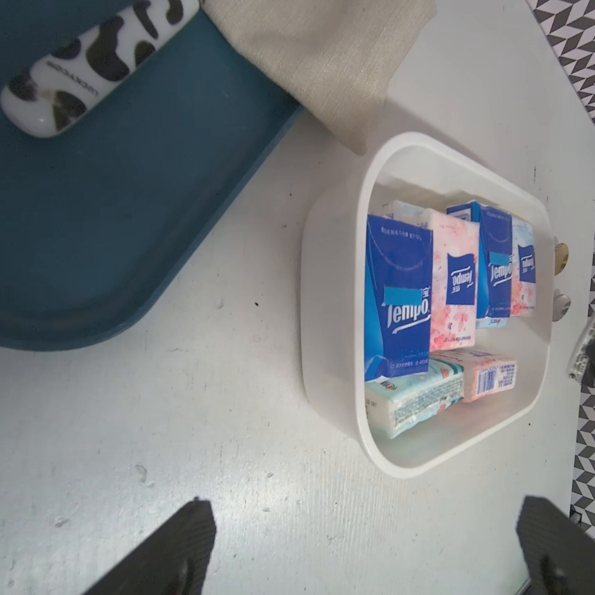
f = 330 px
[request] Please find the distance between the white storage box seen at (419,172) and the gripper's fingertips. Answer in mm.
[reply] 163mm
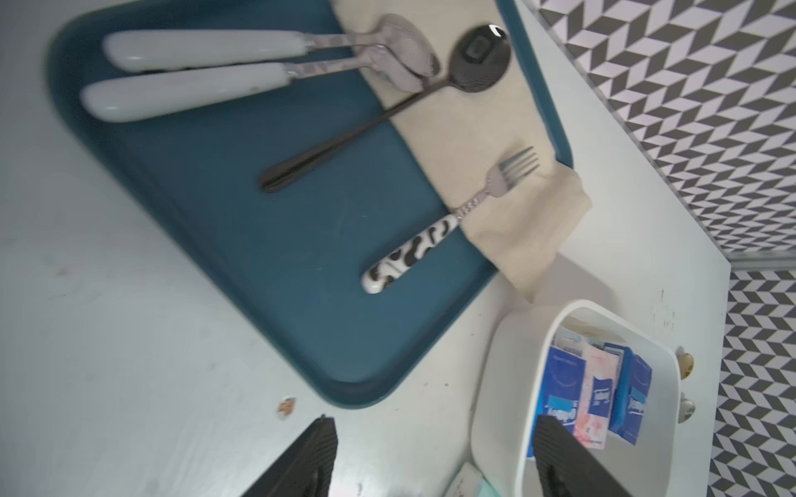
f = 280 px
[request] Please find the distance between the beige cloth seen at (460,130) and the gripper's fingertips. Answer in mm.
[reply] 198mm
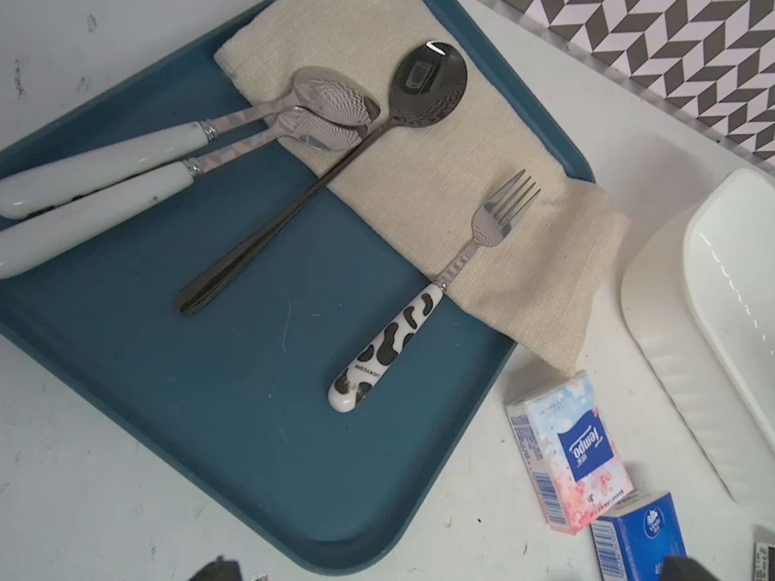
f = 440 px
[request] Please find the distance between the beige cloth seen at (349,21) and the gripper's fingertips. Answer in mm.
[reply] 293mm
